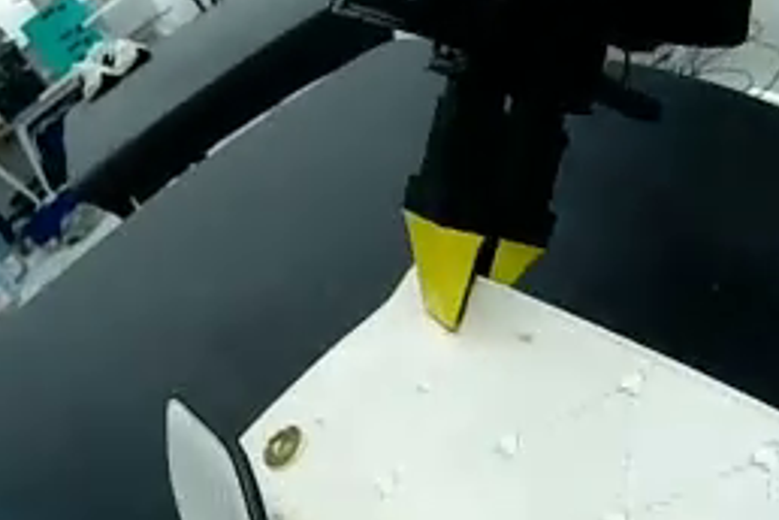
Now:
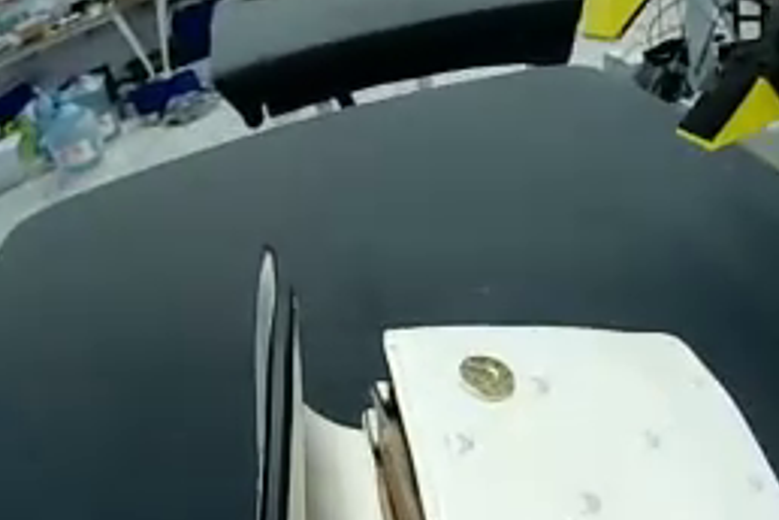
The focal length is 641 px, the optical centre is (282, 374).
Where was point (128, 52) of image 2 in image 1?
[8, 190]
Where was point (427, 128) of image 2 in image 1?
[262, 158]
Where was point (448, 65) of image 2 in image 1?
[292, 86]
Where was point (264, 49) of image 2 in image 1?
[109, 146]
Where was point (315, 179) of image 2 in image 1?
[174, 246]
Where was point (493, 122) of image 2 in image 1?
[319, 127]
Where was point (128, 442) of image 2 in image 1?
out of view
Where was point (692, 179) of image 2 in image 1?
hidden
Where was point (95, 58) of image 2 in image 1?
out of view
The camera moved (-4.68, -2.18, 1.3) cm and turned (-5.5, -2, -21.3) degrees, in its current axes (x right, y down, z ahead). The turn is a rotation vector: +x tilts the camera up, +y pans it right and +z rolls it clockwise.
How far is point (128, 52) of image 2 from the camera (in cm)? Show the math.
In image 1: (8, 190)
Lens distortion: too large to triangulate
Depth ≈ 407.3 cm
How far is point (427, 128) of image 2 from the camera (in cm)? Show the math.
In image 1: (262, 158)
Lens distortion: too large to triangulate
Depth ≈ 55.0 cm
